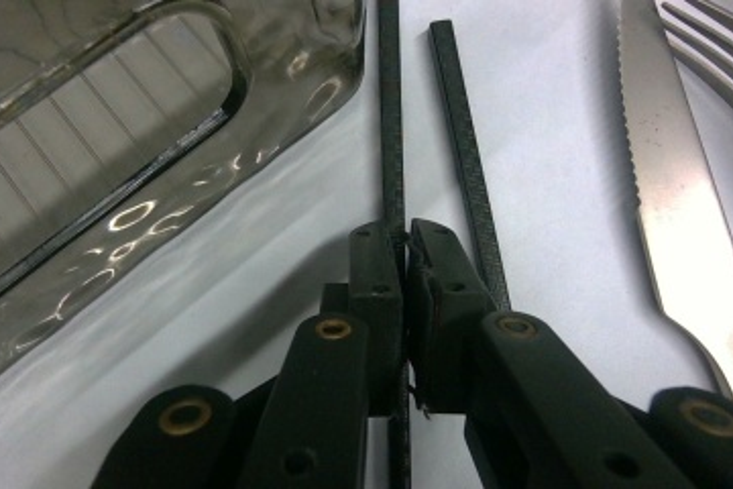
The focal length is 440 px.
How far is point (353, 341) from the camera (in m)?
0.068
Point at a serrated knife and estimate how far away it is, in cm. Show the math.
Location: (697, 272)
Edges: (644, 238), (721, 213)
Apparent span = sqrt((721 - 644)**2 + (238 - 213)**2) = 81 px
Physical span ~ 2.1 cm
Depth = focal length * physical span / apparent span = 440 * 2.1 / 81 = 11.4 cm
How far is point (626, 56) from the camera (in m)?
0.115
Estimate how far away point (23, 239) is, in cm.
11.3
